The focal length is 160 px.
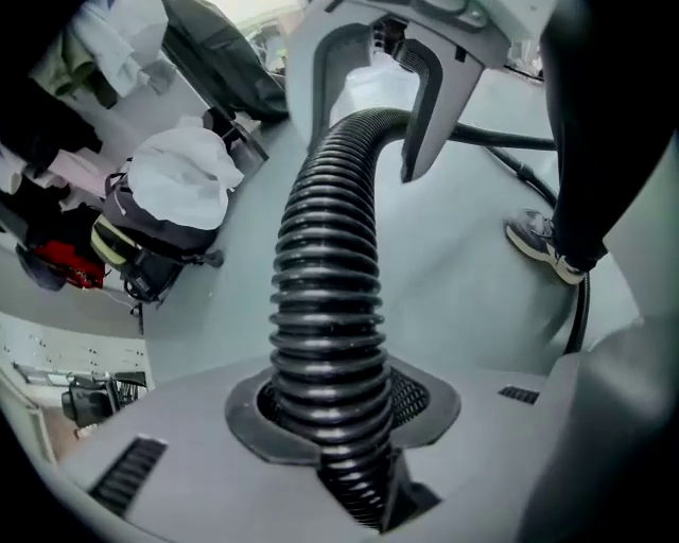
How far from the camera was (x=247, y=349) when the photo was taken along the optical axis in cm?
36.2

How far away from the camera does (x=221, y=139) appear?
1.510 feet

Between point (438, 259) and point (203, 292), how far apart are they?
0.71 meters

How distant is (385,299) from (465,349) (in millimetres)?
196

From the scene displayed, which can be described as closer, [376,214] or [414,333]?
[414,333]

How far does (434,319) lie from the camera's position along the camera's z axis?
0.29 m

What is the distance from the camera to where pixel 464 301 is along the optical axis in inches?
10.94

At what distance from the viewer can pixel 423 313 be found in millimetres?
295

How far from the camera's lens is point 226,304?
41.5 cm

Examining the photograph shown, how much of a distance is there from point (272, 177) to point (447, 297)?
2.152ft

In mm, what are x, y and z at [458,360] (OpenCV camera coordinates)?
(236, 181, 250)

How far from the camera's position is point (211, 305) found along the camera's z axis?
42.9 centimetres

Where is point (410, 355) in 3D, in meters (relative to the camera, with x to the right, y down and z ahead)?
(0.137, 0.171, 0.279)

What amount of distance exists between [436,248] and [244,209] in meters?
0.61

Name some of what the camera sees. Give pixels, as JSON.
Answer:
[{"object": "hose", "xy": [324, 319]}]

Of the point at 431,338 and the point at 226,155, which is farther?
the point at 226,155

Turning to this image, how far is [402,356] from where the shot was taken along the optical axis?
11.10 inches

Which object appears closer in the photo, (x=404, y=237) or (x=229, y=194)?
(x=404, y=237)
